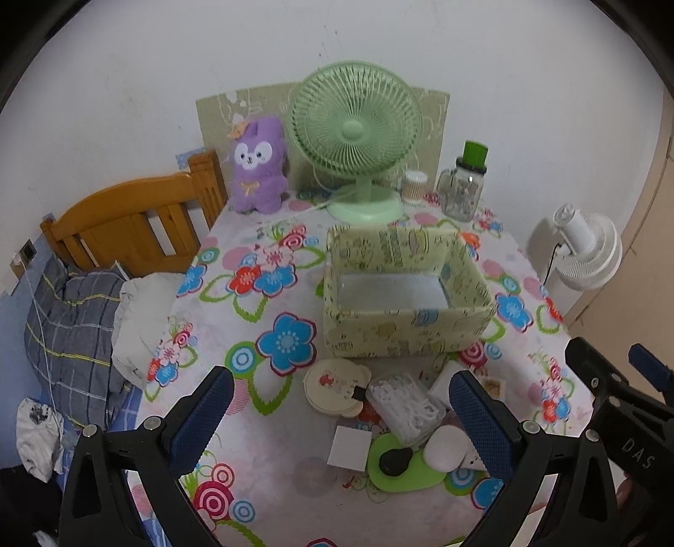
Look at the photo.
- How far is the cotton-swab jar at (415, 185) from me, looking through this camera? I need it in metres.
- Maybe 0.544 m.
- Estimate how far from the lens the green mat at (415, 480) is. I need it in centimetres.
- About 21.6 cm from the camera.
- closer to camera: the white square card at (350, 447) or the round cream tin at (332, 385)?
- The nearer one is the white square card.
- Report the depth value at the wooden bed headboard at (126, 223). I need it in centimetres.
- Roughly 59.6 cm from the viewpoint.
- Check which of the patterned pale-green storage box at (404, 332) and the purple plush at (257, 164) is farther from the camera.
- It's the purple plush.
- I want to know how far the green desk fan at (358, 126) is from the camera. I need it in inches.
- The green desk fan at (358, 126) sits about 12.8 in away.
